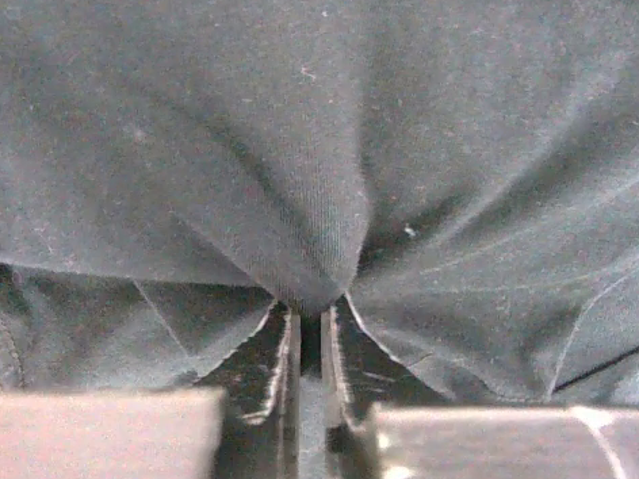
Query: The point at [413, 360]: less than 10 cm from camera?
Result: No.
